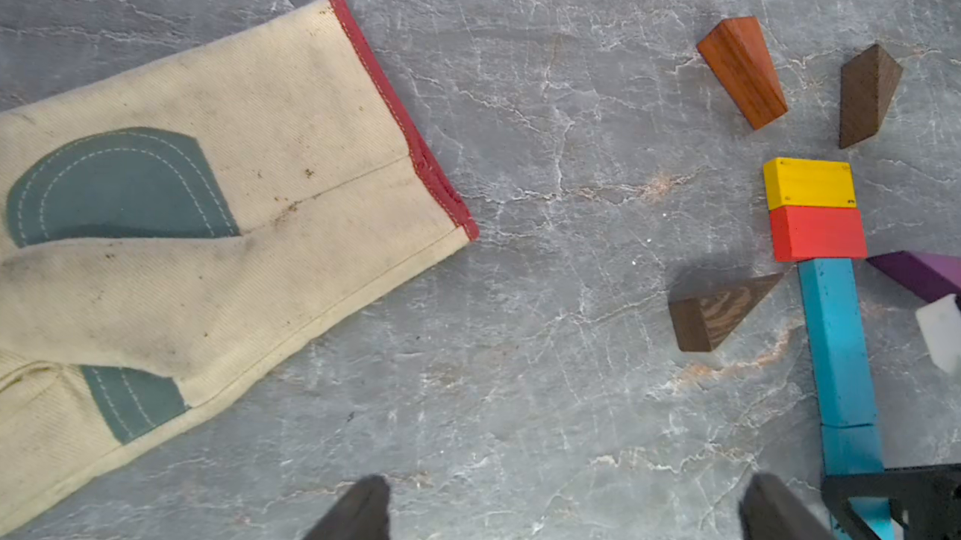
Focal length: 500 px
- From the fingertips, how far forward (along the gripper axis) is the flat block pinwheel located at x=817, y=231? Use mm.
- about 207 mm
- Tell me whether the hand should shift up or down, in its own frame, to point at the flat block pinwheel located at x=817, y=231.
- down
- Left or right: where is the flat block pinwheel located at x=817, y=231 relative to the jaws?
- right
